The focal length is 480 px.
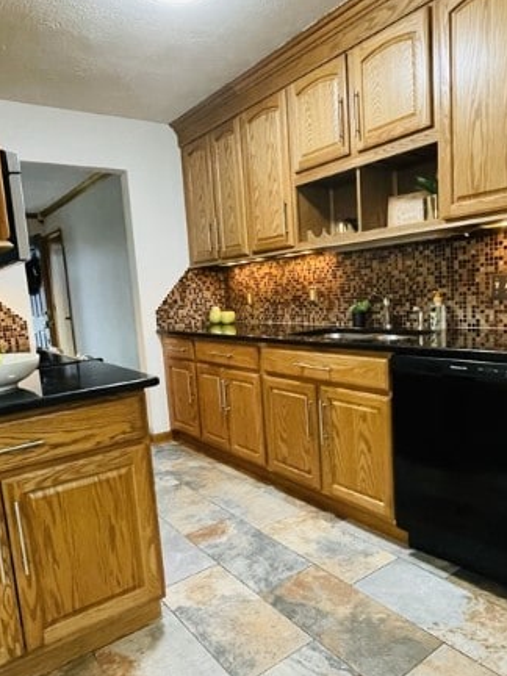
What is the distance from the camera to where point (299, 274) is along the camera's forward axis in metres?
3.46

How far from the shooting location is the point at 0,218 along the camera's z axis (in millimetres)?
1728

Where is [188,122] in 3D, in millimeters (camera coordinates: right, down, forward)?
(-489, -1595, 3685)

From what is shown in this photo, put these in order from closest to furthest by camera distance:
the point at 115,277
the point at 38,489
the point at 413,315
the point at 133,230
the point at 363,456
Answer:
1. the point at 38,489
2. the point at 363,456
3. the point at 413,315
4. the point at 133,230
5. the point at 115,277

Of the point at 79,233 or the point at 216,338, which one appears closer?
the point at 216,338

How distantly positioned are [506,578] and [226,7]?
8.90 ft

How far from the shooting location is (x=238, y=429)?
123 inches

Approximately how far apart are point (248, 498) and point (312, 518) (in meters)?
0.44

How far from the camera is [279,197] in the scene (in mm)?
3031

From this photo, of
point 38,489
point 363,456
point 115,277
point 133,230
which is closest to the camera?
point 38,489

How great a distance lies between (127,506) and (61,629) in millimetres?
427

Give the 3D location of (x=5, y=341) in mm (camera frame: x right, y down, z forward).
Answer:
(-1473, 32, 2854)

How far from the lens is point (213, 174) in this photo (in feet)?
11.7

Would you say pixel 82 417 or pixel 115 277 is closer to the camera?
pixel 82 417

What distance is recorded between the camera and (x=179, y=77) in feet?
9.97

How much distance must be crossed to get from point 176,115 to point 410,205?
6.85ft

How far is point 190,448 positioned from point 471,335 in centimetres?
231

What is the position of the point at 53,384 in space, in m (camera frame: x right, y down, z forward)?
(-0.69, 0.16, 1.66)

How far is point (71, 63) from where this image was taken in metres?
2.76

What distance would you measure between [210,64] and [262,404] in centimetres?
203

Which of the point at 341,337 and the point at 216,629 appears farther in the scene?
the point at 341,337

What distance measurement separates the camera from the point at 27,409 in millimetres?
1413

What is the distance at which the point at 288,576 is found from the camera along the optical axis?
1.99 m
